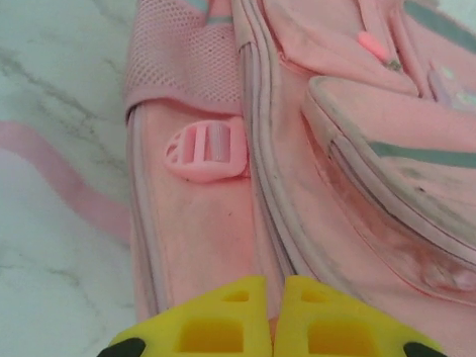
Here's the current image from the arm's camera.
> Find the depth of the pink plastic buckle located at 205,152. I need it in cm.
18 cm
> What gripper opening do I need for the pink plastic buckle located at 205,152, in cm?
4 cm
